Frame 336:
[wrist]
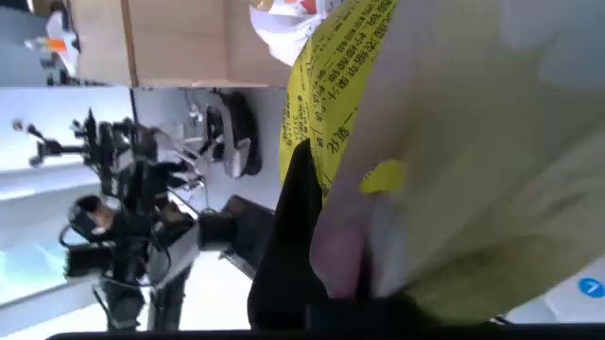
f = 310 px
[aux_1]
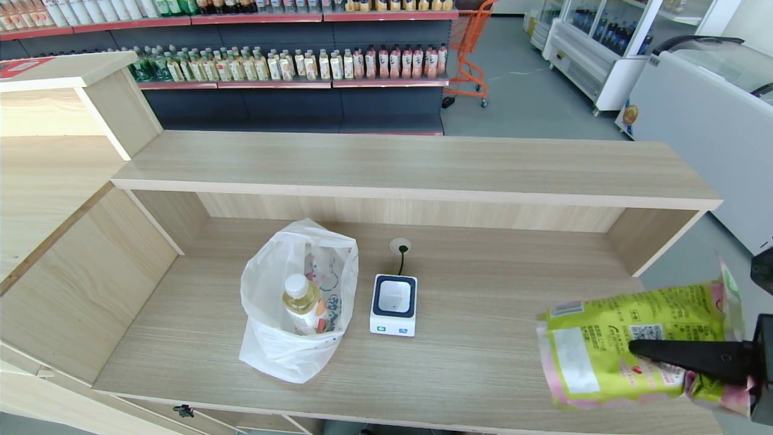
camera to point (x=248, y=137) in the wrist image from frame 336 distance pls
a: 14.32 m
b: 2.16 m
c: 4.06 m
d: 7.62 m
b: 2.16 m
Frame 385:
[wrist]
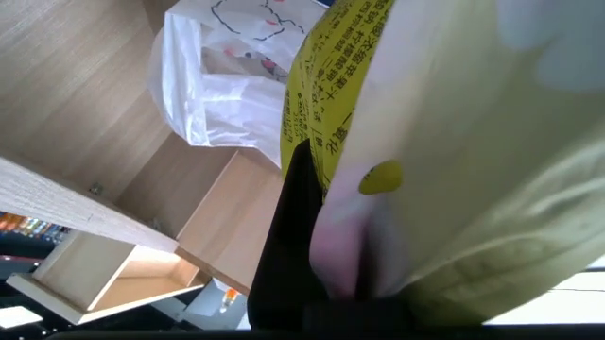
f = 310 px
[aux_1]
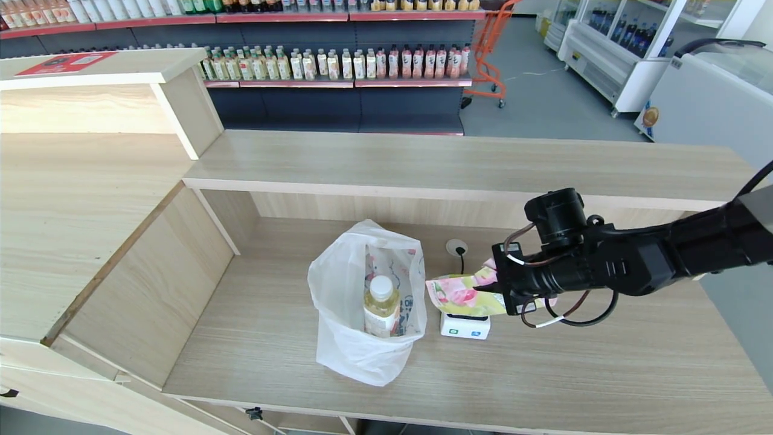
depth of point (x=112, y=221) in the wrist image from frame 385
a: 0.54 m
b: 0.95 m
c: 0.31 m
c: 0.31 m
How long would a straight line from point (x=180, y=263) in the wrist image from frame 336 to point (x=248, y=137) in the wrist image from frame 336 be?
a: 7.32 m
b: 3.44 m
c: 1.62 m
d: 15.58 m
c: 1.62 m
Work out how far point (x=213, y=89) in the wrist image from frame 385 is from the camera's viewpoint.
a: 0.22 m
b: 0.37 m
b: 0.37 m
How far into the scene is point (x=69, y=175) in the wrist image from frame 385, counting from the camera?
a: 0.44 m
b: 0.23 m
a: 0.44 m
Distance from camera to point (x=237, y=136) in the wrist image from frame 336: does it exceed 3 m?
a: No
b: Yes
a: No
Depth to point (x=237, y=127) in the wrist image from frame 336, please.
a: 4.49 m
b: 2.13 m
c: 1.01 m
b: 2.13 m
